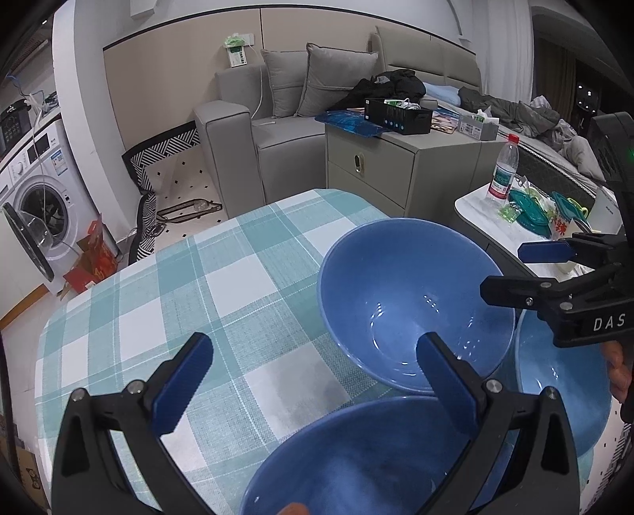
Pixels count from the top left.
What distance separates the checked counter near [178, 292] from the camera, in centimeters? Write "missing" for anything that's not in the picture.
Answer: 29.1 cm
How far is the point at [362, 158] from the point at [328, 139], in centimeters?
Answer: 20.2 cm
